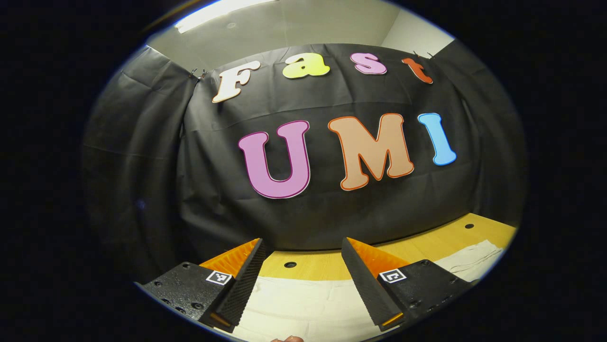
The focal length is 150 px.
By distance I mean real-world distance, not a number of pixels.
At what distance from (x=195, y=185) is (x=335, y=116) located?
698mm

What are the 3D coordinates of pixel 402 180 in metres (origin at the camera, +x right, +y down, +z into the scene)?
(0.375, 0.028, 0.487)

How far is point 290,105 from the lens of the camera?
54.2cm

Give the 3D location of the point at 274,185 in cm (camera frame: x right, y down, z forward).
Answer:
(-10.7, 4.7, 54.9)

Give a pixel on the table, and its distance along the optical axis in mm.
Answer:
(322, 266), 450 mm

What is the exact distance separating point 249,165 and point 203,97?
593 mm

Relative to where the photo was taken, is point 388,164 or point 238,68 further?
point 238,68

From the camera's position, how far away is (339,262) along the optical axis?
45.6 cm

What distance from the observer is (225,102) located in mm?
597

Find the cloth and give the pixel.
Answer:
(474, 259)

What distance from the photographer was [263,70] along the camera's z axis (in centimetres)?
57.9

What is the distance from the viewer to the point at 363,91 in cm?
50.0

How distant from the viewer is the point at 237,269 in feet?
0.255

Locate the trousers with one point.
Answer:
(303, 304)

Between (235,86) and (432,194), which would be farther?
(235,86)

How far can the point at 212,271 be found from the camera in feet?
0.201

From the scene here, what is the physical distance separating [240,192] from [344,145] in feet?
1.480

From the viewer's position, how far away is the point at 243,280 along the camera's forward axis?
0.230ft

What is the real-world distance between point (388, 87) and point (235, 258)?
0.770 m
